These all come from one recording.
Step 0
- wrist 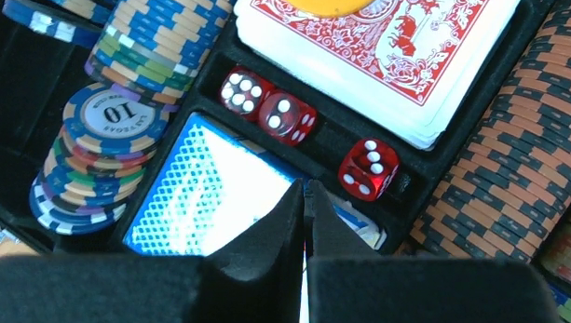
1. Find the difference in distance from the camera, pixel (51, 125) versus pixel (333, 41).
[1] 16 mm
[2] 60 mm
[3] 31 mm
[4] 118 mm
[2]
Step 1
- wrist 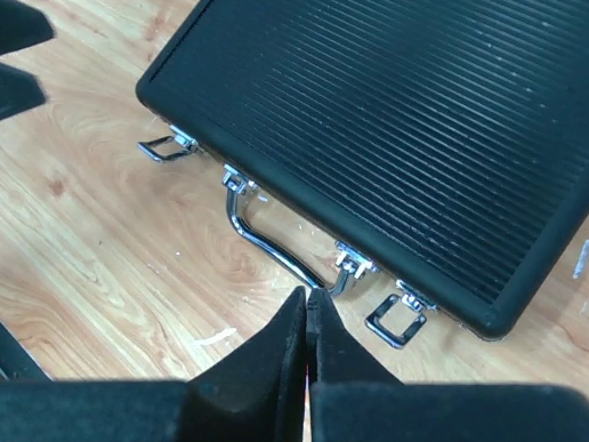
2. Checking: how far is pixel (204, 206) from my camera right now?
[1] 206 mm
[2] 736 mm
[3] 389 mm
[3]
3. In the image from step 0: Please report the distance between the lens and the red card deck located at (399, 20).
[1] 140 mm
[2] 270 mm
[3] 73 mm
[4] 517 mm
[1]
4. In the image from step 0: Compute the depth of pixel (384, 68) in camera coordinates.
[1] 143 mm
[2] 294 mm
[1]
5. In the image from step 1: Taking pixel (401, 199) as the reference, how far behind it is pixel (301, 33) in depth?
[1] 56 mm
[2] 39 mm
[1]
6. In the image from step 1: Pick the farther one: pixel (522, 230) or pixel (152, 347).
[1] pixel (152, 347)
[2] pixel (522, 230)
[1]
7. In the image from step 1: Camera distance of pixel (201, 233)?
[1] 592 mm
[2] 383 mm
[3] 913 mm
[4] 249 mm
[2]
